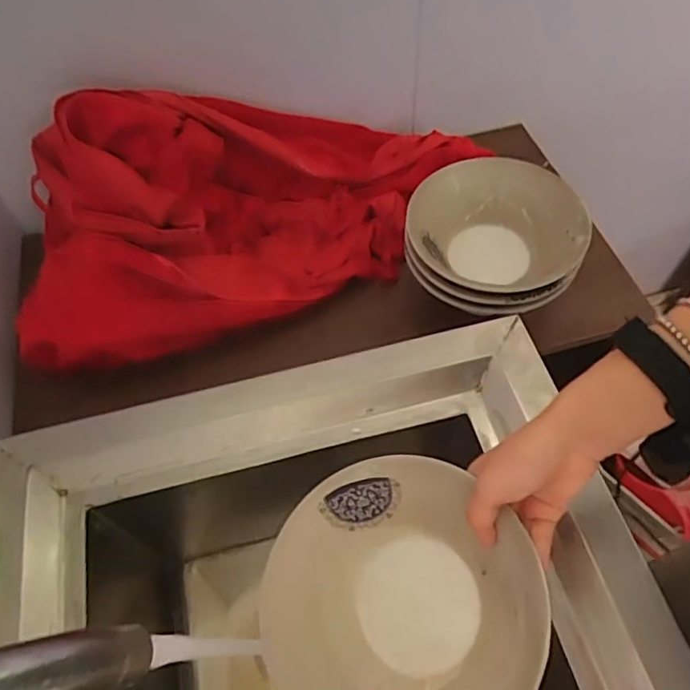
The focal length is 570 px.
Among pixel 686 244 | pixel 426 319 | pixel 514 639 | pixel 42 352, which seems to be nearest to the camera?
pixel 514 639

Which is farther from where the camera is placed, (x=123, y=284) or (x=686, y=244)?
(x=686, y=244)

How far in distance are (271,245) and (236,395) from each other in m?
0.275

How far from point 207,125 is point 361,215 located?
0.224 metres

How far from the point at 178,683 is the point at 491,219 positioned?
66.3 cm

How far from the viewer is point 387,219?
2.525ft

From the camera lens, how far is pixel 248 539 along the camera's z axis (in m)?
0.726

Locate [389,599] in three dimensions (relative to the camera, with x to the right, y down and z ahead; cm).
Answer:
(3.5, 19.6, 43.9)

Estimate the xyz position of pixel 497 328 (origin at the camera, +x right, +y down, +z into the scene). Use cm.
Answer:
(15.5, -1.6, 58.2)

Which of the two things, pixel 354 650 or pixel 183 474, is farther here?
pixel 183 474

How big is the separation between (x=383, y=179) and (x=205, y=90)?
26.5 cm

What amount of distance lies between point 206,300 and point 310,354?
0.145 m

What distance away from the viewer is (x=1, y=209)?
0.802 m

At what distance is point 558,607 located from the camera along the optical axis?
46.2cm

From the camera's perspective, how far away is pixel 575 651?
0.444 m

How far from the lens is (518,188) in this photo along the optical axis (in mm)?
685

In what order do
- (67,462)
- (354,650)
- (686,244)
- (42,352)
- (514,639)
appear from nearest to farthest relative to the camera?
(514,639) → (354,650) → (67,462) → (42,352) → (686,244)

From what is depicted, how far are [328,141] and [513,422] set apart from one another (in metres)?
0.479

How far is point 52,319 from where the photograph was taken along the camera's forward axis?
0.640m

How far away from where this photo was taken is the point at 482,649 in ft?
1.321

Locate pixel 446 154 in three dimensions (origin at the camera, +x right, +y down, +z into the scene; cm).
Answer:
(14.4, -26.9, 81.0)

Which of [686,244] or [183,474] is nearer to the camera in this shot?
[183,474]

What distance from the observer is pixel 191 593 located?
2.301ft
